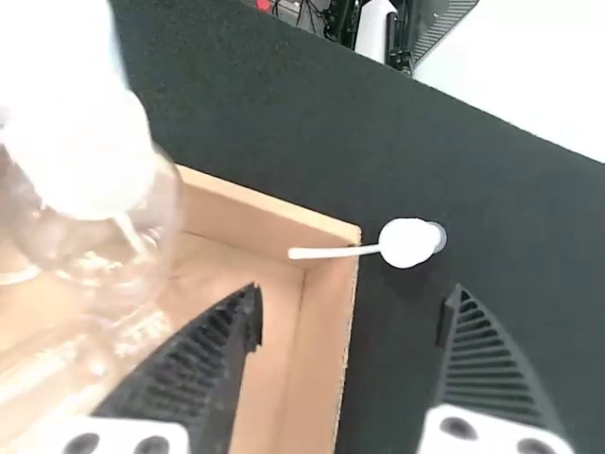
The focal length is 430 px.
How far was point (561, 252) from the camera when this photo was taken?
0.26 m

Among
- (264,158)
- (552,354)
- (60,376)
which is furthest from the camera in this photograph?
(552,354)

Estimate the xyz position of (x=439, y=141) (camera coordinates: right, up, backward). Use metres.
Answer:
(0.081, 0.045, -0.245)

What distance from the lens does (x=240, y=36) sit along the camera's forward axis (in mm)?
213

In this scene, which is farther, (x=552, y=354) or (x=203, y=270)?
(x=552, y=354)

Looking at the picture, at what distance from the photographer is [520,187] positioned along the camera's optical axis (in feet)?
0.85

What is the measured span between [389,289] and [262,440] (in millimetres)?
93

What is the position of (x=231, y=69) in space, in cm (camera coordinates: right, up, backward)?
(-3.2, 7.3, -20.8)

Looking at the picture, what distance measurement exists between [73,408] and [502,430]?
0.15 metres

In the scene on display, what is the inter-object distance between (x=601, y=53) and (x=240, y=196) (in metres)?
0.42

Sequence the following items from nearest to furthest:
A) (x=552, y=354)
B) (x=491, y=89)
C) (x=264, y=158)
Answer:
1. (x=264, y=158)
2. (x=552, y=354)
3. (x=491, y=89)

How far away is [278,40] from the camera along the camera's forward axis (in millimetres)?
219

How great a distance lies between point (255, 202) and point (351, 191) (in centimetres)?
8.0

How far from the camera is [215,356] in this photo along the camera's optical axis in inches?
3.75

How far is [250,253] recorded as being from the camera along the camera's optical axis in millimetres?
195

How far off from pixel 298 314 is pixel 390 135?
0.361 ft

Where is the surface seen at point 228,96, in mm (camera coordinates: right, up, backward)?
(-33, 60, -205)

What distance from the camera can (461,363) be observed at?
92 millimetres

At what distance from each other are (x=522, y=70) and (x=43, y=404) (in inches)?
19.88

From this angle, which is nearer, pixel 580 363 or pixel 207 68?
pixel 207 68

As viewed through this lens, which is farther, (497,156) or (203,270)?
(497,156)

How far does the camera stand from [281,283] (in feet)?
0.64

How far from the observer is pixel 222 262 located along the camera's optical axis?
19.0 cm
